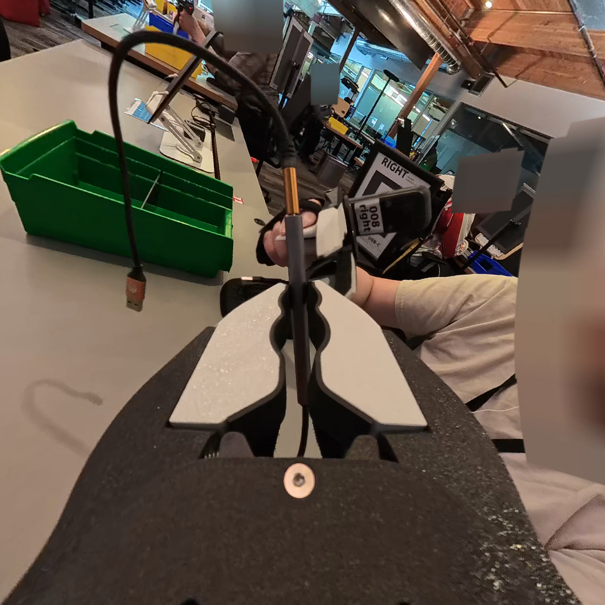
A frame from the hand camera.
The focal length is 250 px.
the spot at pixel 362,293 distance from viewpoint (centimetres): 50.3
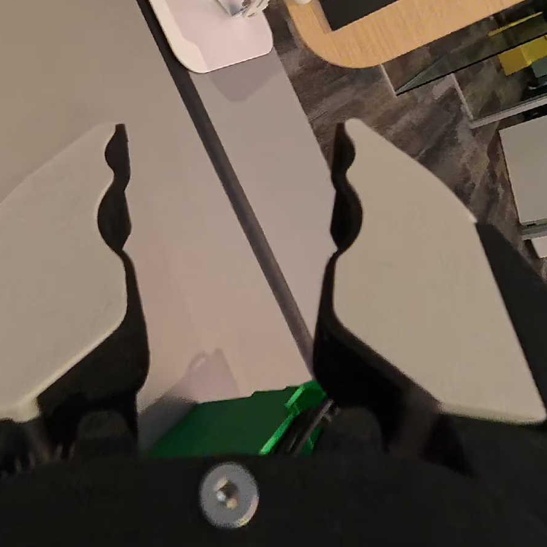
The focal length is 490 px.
the spot at pixel 225,408 distance from viewpoint (centimetres): 34.2
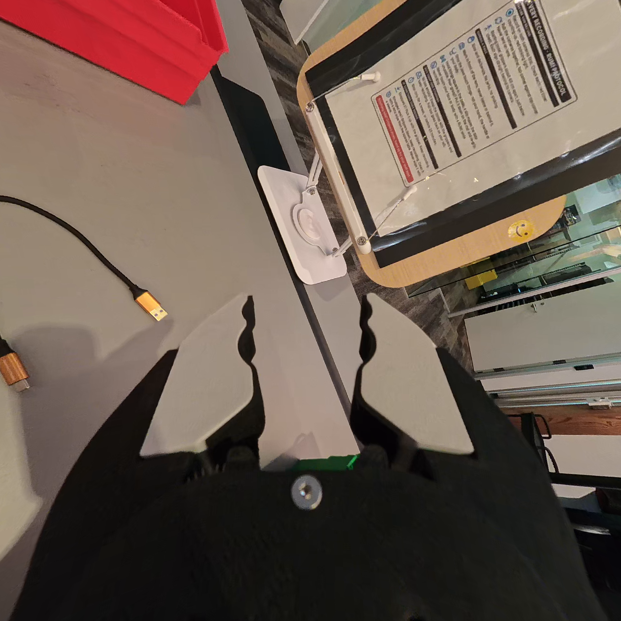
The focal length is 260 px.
the spot at pixel 66,380 distance from viewpoint (centimetres): 20.8
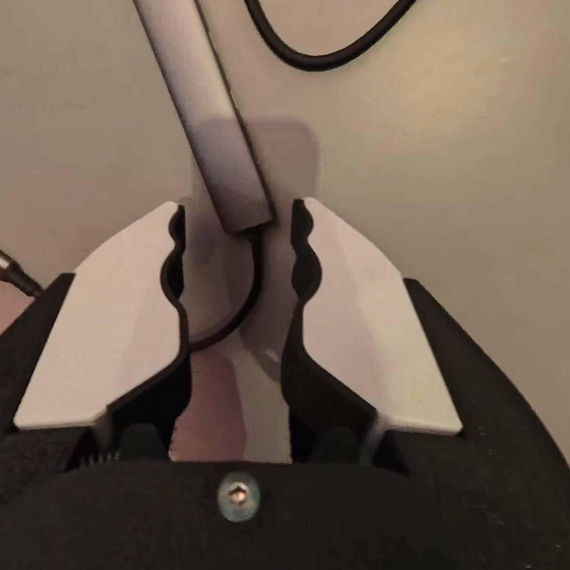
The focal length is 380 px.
the spot at pixel 529,264 distance from viewpoint (centimetres): 14.3
